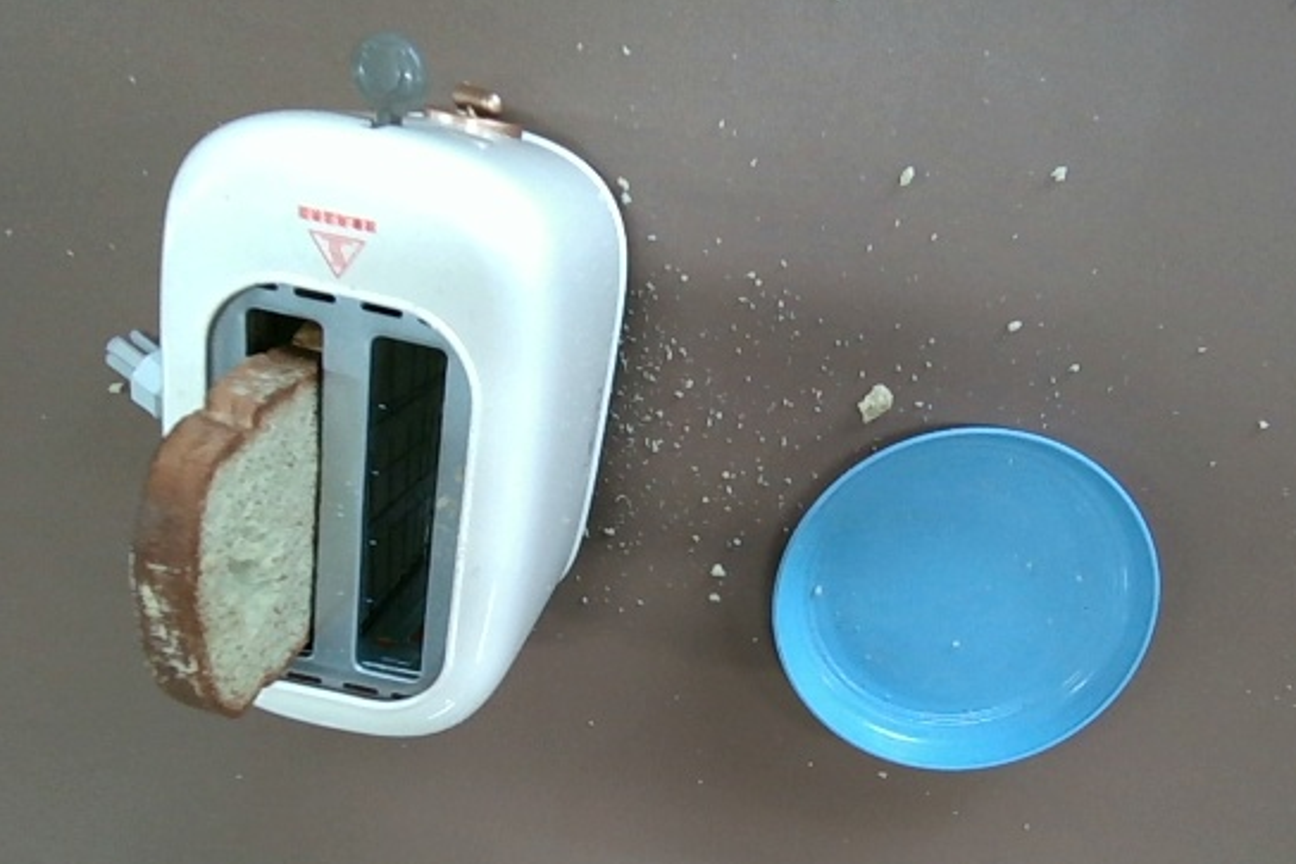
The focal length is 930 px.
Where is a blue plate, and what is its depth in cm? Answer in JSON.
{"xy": [968, 586], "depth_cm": 49.3}
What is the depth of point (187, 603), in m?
0.262
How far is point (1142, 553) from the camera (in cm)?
46.5
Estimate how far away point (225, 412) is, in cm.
27.0
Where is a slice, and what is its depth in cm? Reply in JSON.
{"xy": [222, 574], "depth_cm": 27.4}
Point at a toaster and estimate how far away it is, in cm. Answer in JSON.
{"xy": [449, 246], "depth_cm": 28.4}
